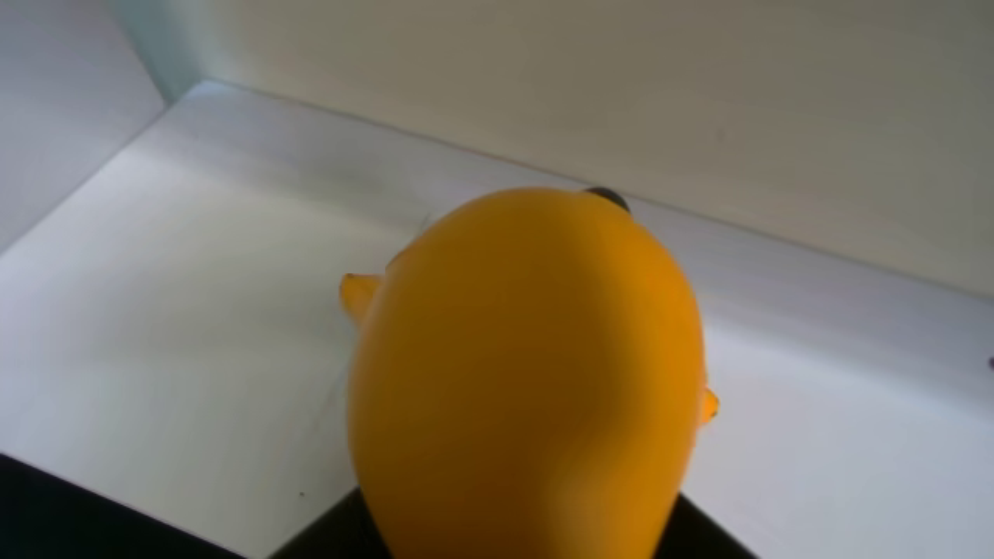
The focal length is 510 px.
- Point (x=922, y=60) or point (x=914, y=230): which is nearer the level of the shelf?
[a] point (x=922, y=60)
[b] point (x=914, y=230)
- [b]
